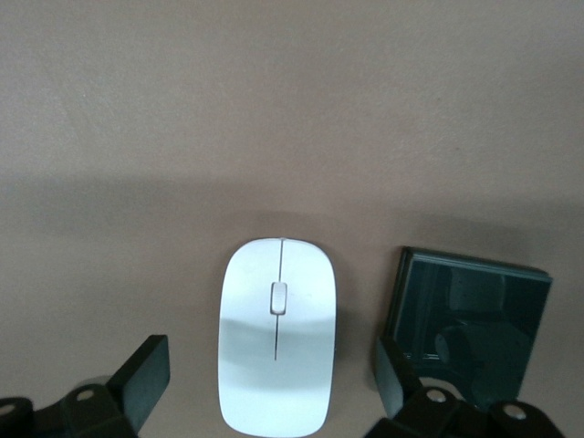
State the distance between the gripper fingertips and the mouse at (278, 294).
2.9 cm
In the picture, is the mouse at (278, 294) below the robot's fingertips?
no
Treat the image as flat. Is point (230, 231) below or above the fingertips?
above
